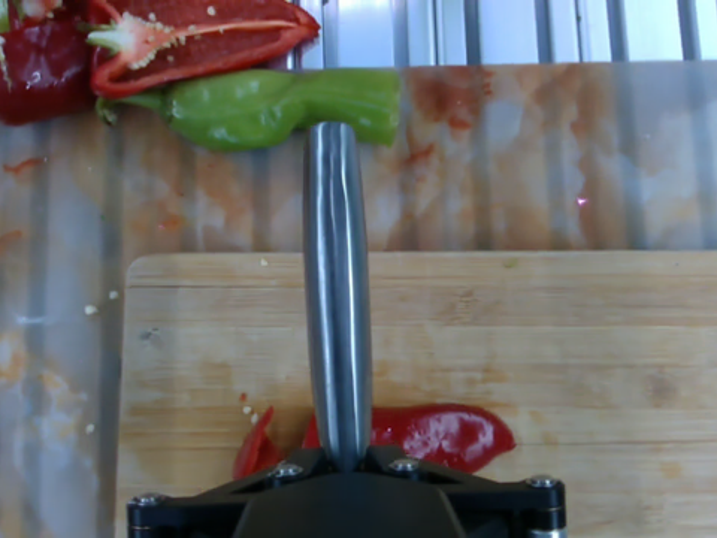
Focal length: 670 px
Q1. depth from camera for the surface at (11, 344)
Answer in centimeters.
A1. Close to 35.9 centimeters.

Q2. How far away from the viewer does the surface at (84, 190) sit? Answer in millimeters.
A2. Its depth is about 371 millimeters.

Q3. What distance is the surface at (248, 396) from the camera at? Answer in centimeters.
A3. 33.7 centimeters, roughly.

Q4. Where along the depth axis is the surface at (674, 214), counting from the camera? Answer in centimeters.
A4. Its depth is about 36.6 centimeters.

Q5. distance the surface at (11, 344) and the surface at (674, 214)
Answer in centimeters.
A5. About 36.2 centimeters apart.

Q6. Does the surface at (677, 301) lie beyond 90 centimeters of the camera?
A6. no

